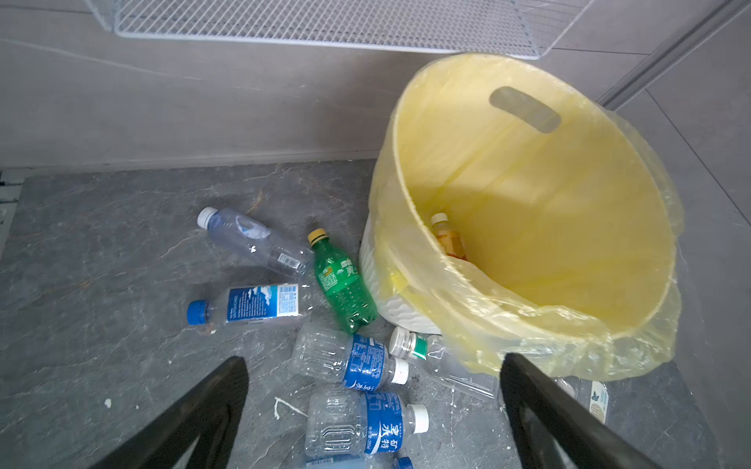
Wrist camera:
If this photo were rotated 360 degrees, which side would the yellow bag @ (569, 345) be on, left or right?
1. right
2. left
1.
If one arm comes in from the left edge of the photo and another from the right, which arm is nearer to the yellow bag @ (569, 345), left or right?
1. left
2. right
2.
